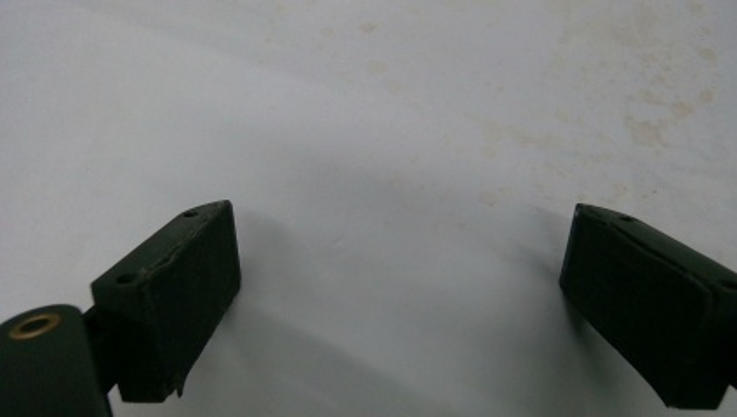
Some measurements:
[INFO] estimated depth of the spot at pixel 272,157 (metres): 0.12
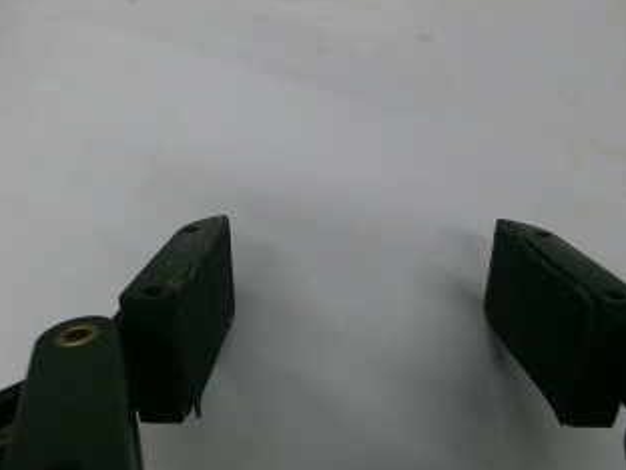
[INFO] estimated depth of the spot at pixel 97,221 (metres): 0.12
